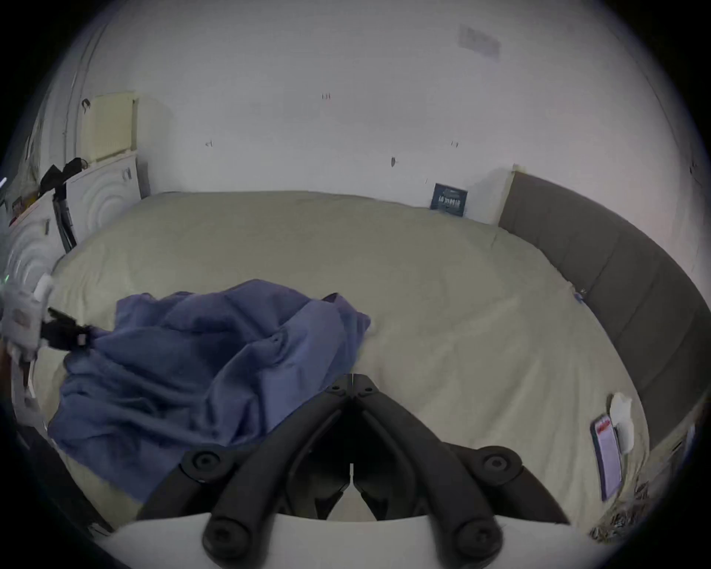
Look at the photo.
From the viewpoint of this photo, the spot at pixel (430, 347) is 256 mm away.
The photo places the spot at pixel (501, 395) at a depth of 198 mm.
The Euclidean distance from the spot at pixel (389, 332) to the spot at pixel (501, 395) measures 174 mm.
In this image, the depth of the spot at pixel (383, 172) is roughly 871 mm.
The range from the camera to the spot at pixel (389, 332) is 272 mm.
